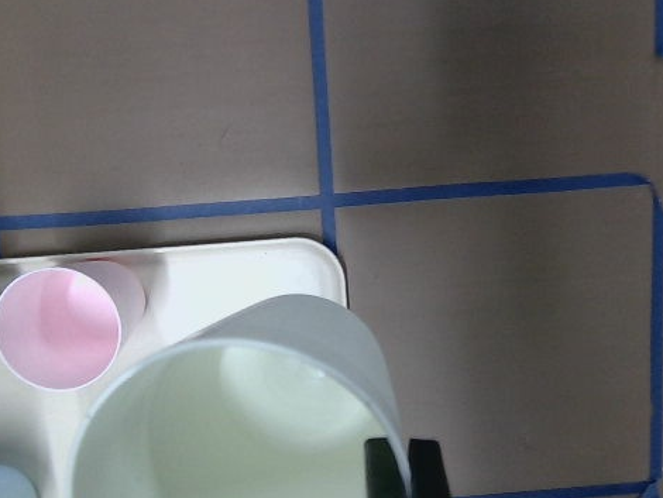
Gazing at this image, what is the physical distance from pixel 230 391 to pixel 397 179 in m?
0.270

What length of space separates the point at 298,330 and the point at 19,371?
0.971ft

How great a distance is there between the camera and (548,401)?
1.593ft

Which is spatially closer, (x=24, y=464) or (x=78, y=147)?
(x=78, y=147)

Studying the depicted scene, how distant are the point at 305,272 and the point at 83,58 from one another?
211mm

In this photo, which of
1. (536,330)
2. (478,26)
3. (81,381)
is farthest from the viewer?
(536,330)

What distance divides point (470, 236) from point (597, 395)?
0.157 m

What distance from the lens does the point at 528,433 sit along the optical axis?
0.490m

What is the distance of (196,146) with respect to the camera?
46.1 centimetres

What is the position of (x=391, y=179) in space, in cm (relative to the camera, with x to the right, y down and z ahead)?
(4.3, -4.9, 46.2)

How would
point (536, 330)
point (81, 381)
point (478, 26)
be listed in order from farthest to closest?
point (536, 330) > point (478, 26) > point (81, 381)

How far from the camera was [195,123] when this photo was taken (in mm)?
458

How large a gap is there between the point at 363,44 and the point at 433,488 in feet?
1.210

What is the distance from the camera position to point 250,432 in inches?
8.80

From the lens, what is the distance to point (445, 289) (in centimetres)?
47.4

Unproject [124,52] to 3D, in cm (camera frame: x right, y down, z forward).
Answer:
(-14.0, -13.4, 45.1)

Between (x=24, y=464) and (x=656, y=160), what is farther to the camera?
(x=24, y=464)

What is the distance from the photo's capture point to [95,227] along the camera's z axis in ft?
1.545

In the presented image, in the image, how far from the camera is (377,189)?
464mm

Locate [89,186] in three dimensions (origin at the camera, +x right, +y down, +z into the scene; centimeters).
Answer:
(-16.9, -4.4, 46.6)

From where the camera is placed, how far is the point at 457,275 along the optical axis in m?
0.472

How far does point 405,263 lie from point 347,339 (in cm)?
29.1
